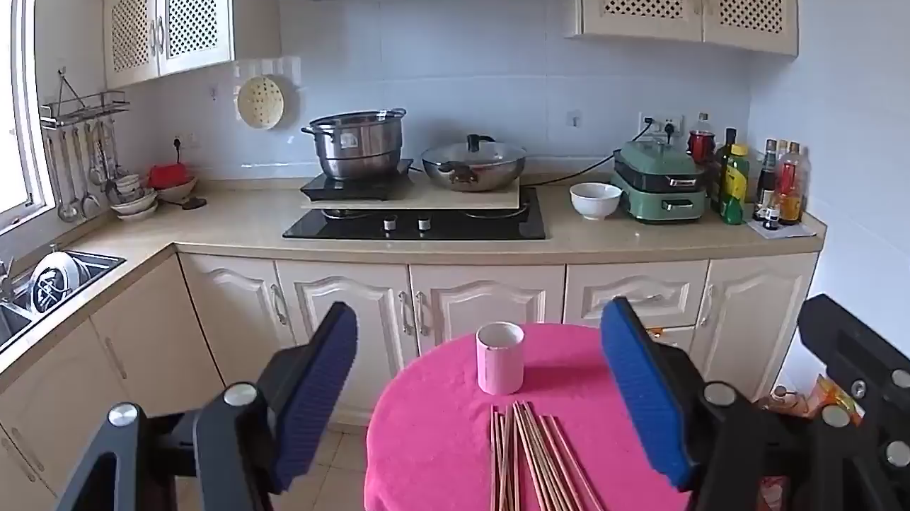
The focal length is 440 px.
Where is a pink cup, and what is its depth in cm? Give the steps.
Location: (499, 340)
Opposite edges: (477, 358), (523, 358)
Size in pixels = 523 - 477 = 46 px
Real size ≈ 7.8 cm
Distance from the camera = focal length × real size / size in pixels = 440 × 7.8 / 46 = 74.6 cm
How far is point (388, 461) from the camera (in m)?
0.56
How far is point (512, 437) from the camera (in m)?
0.61
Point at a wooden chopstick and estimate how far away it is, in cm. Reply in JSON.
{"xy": [562, 435], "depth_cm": 60.5}
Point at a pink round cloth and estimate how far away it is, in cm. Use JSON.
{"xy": [428, 480], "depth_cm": 52.8}
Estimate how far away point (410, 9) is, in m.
1.47
